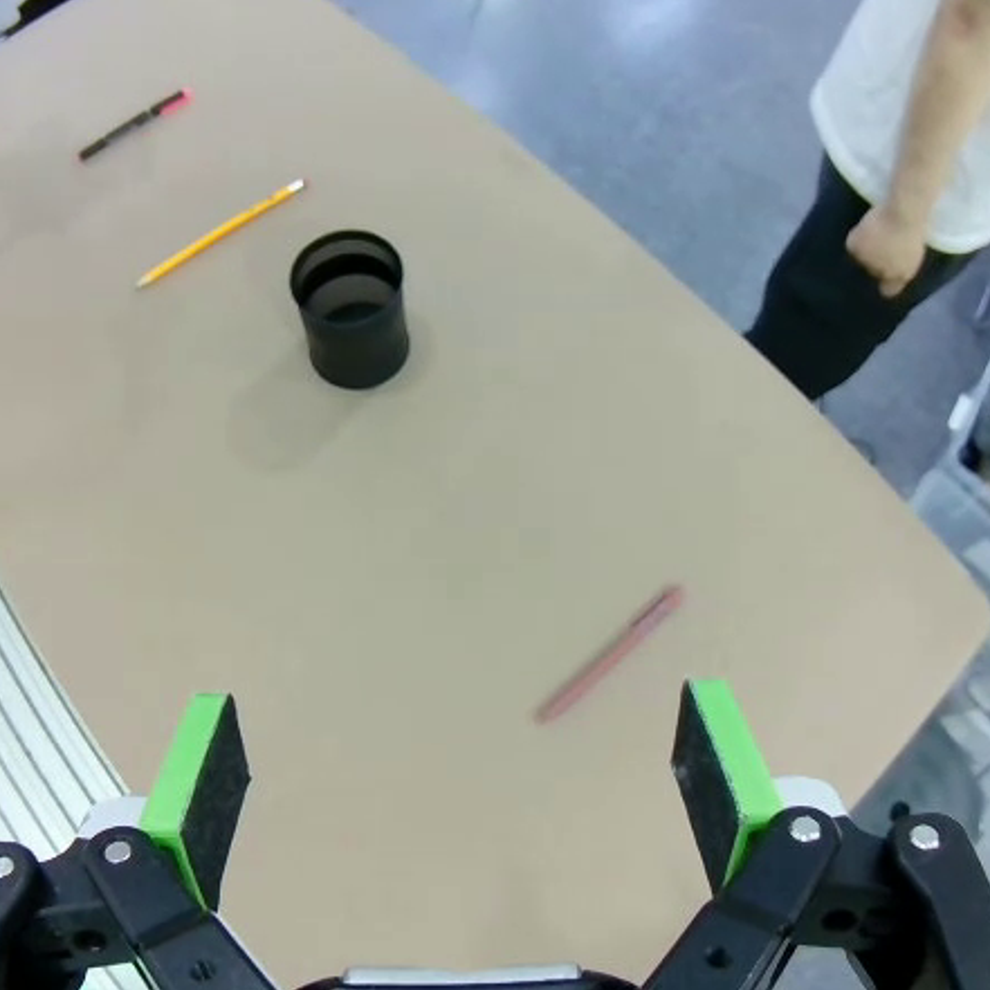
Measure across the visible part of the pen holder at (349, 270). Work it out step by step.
Physical span ≈ 12.1 cm
Edge pixels: (343, 231), (354, 388)
Span in the image = √((354 - 343)² + (388 - 231)²) = 157 px
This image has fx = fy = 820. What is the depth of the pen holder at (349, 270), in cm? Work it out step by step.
Distance from the camera = focal length × physical span / span in the image = 820 × 12.1 / 157 = 63.2 cm
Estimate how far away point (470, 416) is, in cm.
63.2
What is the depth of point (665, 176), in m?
1.913
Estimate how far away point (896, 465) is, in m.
1.589
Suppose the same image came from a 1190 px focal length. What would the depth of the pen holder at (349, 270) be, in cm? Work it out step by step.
Distance from the camera = focal length × physical span / span in the image = 1190 × 12.1 / 157 = 91.7 cm
